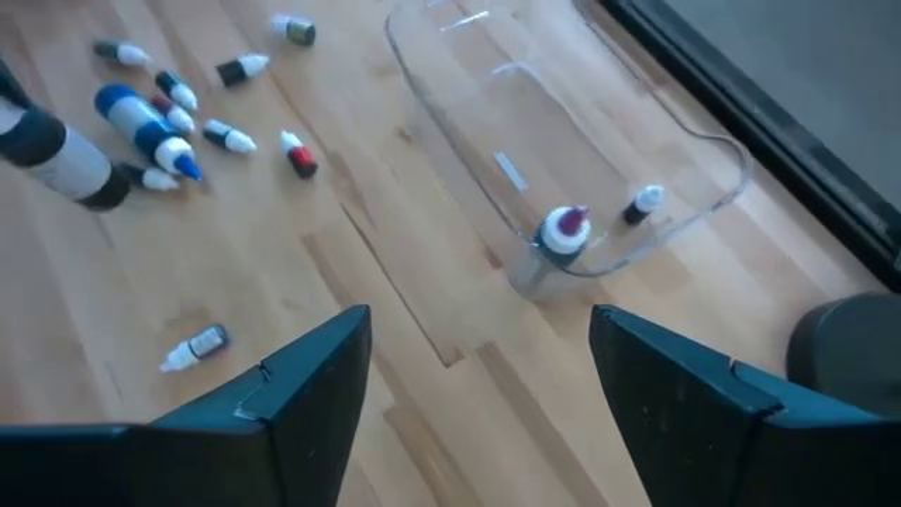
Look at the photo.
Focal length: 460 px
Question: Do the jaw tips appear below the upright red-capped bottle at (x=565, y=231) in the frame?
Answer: Yes.

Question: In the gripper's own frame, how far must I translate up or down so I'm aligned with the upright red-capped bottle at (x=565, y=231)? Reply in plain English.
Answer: The up/down offset of the upright red-capped bottle at (x=565, y=231) from the tool axis, in gripper coordinates, is 3 centimetres down.

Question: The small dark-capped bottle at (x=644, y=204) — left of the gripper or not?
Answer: No

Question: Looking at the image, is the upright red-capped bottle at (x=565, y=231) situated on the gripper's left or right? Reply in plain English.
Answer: In the photo, the upright red-capped bottle at (x=565, y=231) is found to the right of the gripper.

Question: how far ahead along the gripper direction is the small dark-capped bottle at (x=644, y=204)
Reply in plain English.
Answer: Along the tool axis, the small dark-capped bottle at (x=644, y=204) sits beyond the tool tip by 27 centimetres.

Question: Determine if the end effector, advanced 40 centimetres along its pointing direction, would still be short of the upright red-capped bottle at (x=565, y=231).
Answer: No

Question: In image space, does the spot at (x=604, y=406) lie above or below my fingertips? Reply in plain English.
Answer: In the image, the spot at (x=604, y=406) is below the fingertips.

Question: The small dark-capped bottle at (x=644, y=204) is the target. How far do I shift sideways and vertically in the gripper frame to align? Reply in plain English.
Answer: Aligning the claw with the small dark-capped bottle at (x=644, y=204) in the end effector's frame takes 15 centimetres right and 4 centimetres down.

